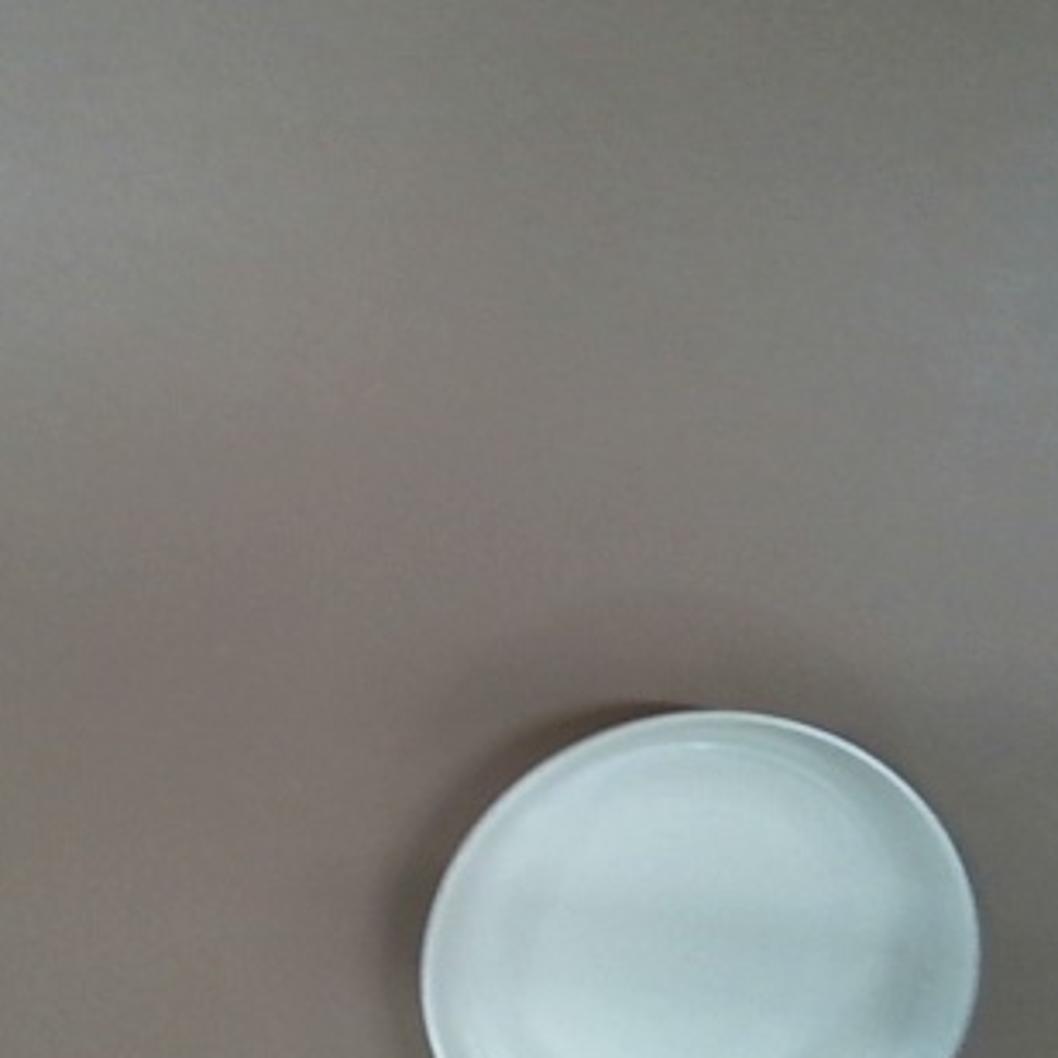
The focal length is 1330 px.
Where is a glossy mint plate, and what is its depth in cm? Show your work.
Pixel: (702, 939)
Endpoints: (424, 961), (977, 961)
Span in pixels = 977 - 424 = 553 px
Real span ~ 19.8 cm
Depth = focal length * real span / span in pixels = 1330 * 19.8 / 553 = 47.6 cm
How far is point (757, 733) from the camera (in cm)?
46.0
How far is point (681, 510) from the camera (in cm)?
45.8
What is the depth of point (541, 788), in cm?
46.8
